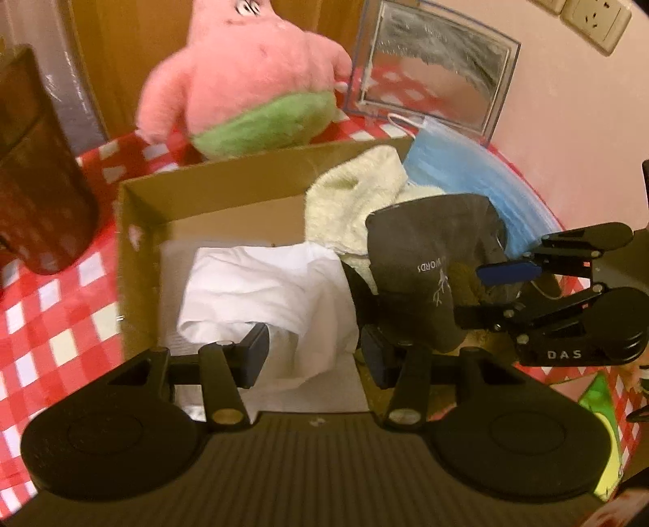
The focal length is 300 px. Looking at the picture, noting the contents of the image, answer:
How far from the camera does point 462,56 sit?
0.29 metres

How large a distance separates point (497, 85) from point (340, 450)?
0.44 meters

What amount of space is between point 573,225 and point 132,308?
1.764ft

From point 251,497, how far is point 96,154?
395mm

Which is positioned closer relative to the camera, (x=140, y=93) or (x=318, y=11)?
(x=140, y=93)

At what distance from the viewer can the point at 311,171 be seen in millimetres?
260

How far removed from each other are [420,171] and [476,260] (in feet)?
0.37

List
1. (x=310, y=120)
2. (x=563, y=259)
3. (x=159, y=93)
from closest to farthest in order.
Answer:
(x=563, y=259)
(x=159, y=93)
(x=310, y=120)

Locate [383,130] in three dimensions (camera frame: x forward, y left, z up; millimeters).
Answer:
(360, -87, 162)

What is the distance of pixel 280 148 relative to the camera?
262 millimetres

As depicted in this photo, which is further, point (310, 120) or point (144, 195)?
point (310, 120)

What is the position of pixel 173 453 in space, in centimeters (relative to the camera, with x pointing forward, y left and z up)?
(4.5, 2.8, -3.8)

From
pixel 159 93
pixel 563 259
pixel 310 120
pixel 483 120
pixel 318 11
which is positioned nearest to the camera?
pixel 563 259

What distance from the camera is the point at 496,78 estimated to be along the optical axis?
29.8cm

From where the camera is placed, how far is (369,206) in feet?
0.72

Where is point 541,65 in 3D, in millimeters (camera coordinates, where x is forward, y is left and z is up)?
(265, -313, 264)

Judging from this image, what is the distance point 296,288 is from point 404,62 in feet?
1.01

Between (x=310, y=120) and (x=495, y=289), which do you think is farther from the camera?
(x=310, y=120)

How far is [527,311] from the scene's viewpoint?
15.0cm

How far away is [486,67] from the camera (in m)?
0.29

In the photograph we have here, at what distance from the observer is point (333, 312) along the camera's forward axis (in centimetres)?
18.2

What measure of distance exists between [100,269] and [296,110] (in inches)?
8.92

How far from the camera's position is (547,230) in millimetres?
206
